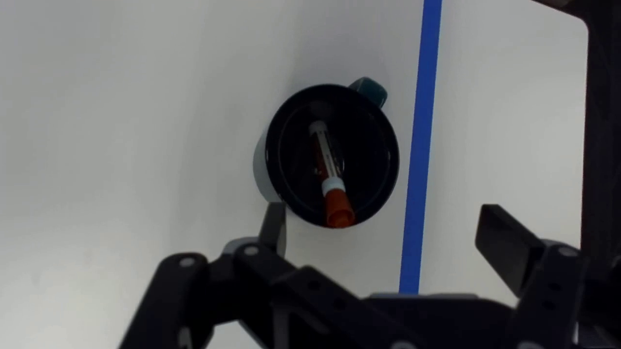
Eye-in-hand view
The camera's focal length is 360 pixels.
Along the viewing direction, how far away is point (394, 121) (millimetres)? 376 millimetres
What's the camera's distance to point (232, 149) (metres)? 0.322 metres
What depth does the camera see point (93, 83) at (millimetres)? 291 millimetres
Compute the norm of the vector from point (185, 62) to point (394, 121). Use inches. 8.3 inches
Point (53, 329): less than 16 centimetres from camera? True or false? false
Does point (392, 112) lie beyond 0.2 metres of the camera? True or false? true
